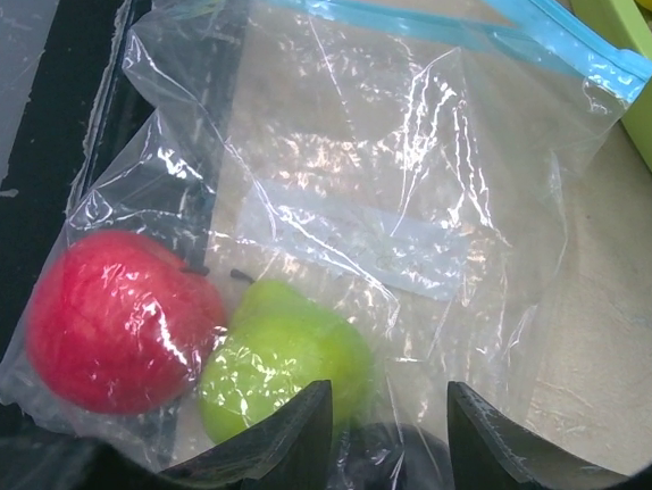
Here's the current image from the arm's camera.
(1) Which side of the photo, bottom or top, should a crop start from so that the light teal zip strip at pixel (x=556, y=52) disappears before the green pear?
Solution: top
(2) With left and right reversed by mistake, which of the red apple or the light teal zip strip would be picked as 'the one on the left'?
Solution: the light teal zip strip
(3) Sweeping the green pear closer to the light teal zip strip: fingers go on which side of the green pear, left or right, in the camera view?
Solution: left
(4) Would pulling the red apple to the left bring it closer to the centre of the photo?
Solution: no
